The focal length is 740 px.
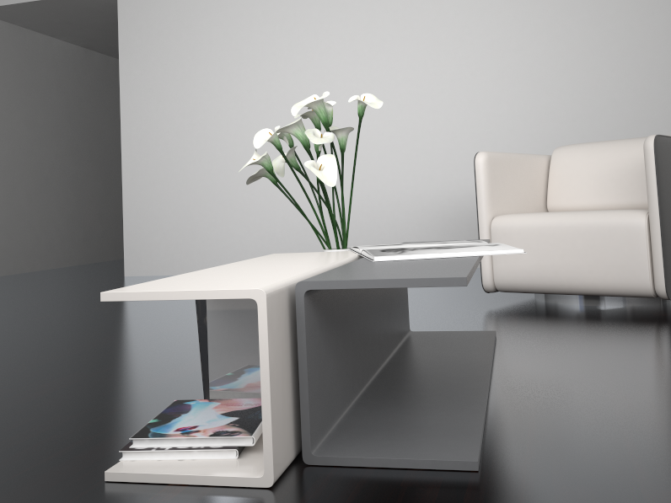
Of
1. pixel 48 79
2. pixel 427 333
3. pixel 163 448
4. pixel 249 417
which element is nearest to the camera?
pixel 163 448

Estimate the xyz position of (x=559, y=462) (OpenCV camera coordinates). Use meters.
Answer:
(0.37, 0.35, 1.29)

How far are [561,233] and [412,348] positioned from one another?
40.9 inches

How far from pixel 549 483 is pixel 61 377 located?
1458mm

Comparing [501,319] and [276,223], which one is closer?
[501,319]

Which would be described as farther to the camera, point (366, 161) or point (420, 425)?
point (366, 161)

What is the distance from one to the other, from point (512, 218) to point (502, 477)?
1993 mm

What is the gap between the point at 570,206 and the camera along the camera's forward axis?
11.5ft

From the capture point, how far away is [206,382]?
1697mm

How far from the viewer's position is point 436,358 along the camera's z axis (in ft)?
6.87

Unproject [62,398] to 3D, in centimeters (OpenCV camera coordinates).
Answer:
(-68, 36, 191)

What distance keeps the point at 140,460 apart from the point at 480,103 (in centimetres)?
410

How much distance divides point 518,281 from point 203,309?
1.78 metres

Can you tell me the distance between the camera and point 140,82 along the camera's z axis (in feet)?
18.5

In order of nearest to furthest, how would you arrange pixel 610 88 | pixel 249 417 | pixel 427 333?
1. pixel 249 417
2. pixel 427 333
3. pixel 610 88

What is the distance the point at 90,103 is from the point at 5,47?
1.34m

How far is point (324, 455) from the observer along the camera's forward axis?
133 centimetres

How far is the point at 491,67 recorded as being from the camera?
4943mm

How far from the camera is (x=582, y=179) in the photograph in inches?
138

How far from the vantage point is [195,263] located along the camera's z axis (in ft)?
18.4

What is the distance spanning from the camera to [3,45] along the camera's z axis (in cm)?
643

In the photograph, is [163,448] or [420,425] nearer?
[163,448]

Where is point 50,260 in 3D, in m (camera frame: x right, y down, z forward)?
(-2.71, 0.08, 7.12)
